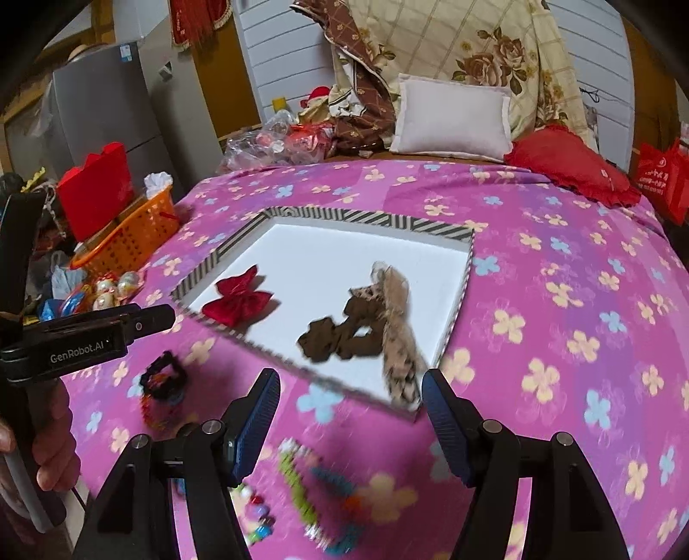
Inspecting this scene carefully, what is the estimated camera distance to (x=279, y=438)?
7.45 inches

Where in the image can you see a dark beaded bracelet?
(166, 385)

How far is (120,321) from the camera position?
0.340 ft

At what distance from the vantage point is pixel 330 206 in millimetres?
425

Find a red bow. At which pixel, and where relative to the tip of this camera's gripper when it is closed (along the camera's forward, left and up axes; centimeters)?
(237, 299), offset (14.5, 12.1, 4.4)

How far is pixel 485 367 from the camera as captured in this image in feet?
0.655

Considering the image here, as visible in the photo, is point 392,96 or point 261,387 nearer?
point 261,387

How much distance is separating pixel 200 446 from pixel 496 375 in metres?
0.214

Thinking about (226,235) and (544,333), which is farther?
(226,235)

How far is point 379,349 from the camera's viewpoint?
210 mm

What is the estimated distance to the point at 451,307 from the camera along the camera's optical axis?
9.81 inches

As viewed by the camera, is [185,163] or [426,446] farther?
[185,163]

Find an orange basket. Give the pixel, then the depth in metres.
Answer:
(128, 234), 0.427 metres

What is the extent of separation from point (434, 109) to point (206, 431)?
977 mm

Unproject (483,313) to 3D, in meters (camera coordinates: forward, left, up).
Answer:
(0.238, -0.135, -0.007)

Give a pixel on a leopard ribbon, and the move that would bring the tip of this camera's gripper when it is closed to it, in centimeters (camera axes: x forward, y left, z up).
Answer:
(399, 344), offset (6.1, -3.7, 0.8)

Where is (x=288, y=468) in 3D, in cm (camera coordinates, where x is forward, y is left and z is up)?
(16.6, 4.3, -12.0)

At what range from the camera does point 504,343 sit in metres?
0.211

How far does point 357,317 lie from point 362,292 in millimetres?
50

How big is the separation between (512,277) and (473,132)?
65.5cm

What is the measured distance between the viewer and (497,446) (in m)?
0.062
